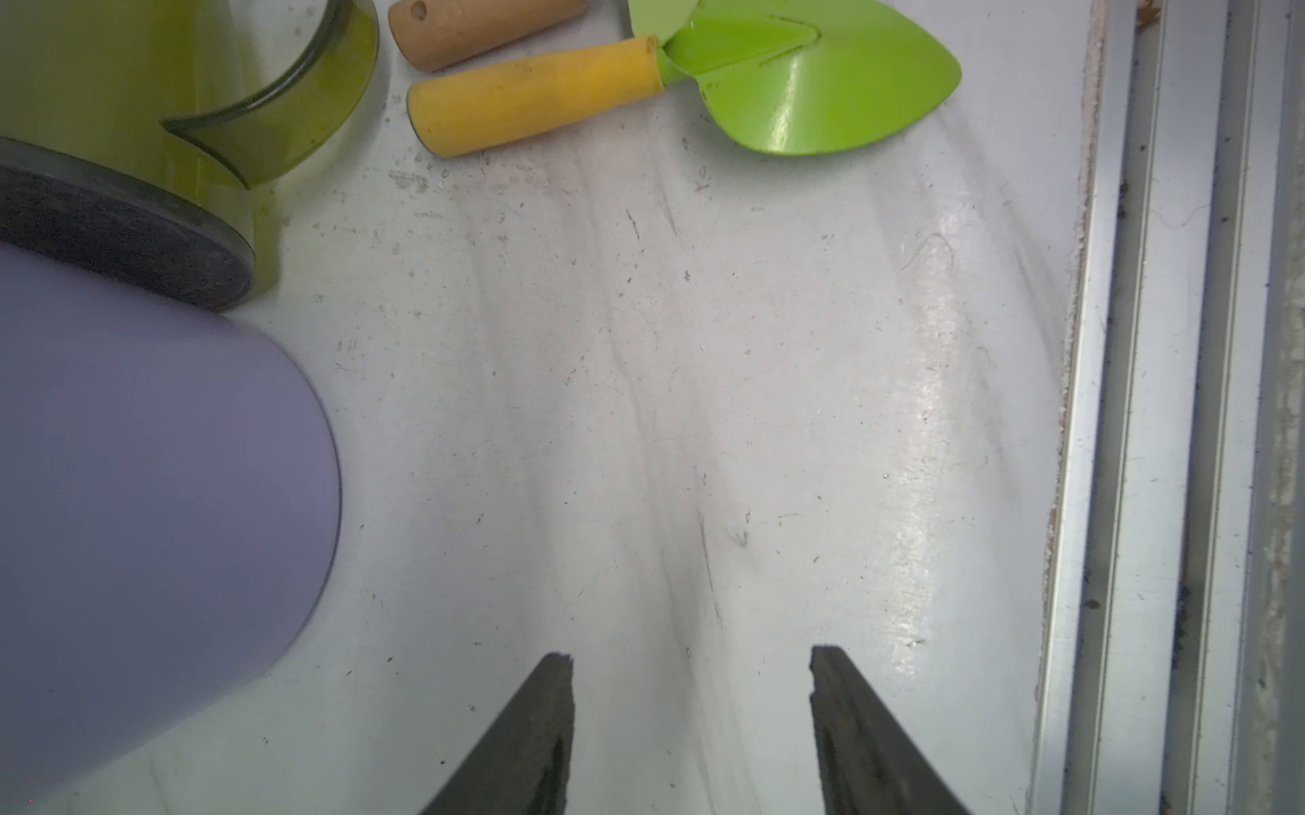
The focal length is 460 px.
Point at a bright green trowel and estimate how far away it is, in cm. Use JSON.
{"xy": [818, 75], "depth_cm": 15.4}
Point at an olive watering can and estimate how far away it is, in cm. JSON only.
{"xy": [143, 142], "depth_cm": 13.6}
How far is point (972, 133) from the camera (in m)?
0.170
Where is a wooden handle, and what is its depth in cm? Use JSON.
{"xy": [478, 109], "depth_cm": 16.5}
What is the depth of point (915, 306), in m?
0.170
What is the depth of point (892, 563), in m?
0.166
